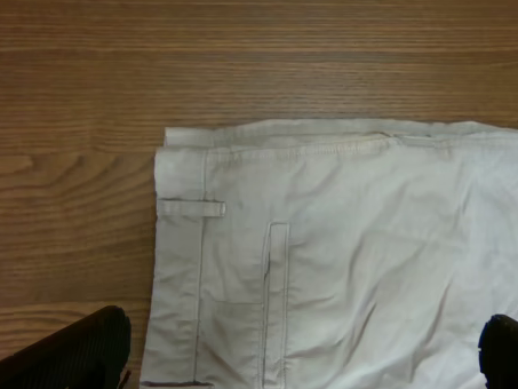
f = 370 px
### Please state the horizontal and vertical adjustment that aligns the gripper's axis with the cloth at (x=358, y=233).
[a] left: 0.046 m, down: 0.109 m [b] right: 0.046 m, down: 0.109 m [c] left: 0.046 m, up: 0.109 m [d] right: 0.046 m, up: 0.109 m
b

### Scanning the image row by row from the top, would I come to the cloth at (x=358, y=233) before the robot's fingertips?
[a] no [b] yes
b

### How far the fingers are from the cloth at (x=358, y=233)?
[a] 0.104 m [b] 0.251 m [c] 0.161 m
b

